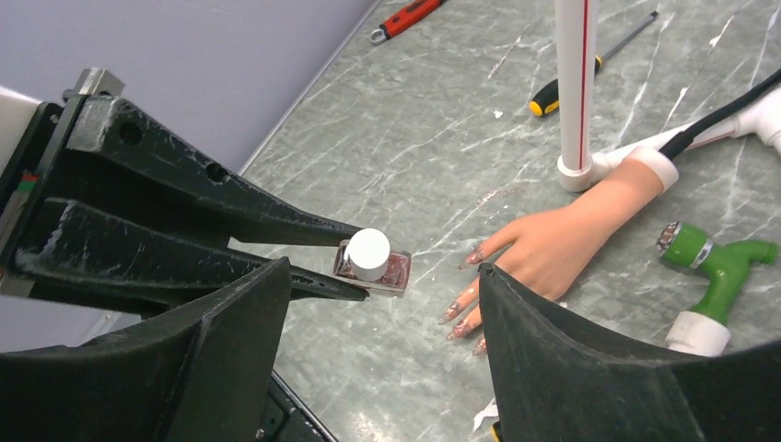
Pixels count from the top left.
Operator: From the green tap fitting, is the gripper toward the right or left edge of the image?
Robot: Left
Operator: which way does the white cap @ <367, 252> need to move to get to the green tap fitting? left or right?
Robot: Right
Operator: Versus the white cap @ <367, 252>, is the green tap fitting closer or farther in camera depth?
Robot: Farther
